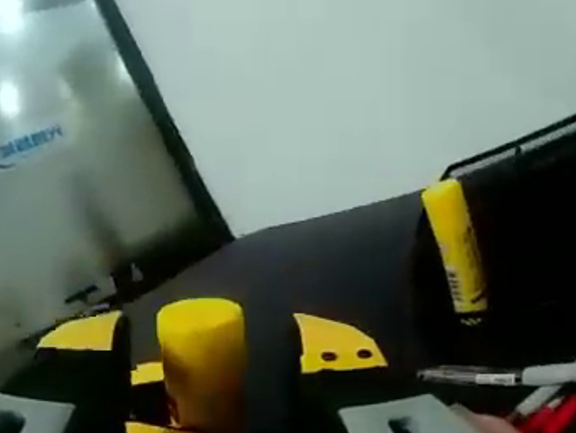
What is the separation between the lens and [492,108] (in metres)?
0.475

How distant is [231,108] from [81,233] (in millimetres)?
534

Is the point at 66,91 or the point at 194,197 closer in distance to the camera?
the point at 66,91

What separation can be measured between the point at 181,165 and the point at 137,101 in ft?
0.836

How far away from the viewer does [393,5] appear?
48.6 centimetres

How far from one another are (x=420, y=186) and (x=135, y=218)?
76.9 cm

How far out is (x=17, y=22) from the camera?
0.756 metres

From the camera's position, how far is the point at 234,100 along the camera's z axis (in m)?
0.831

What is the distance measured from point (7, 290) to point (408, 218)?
0.940 m

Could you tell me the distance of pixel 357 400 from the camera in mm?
73

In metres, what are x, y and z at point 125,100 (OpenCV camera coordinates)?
(-0.507, -0.361, 0.993)

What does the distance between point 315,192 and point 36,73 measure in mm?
877

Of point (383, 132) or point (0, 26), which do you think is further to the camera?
point (0, 26)

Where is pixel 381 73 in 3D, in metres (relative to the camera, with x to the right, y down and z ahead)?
(0.170, -0.237, 0.567)

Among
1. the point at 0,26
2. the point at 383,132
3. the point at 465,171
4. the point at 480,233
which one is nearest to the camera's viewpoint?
the point at 480,233

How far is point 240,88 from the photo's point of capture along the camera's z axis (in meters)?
0.798

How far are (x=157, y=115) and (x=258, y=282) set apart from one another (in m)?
0.716

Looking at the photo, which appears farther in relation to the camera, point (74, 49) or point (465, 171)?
point (74, 49)

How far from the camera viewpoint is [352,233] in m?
0.615

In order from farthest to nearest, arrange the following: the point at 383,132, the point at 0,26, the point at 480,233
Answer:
the point at 0,26
the point at 383,132
the point at 480,233

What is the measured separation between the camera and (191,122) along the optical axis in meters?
0.992

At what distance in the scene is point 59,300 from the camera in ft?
2.621

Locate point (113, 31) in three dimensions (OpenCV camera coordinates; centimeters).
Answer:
(-57.4, -61.9, 97.5)
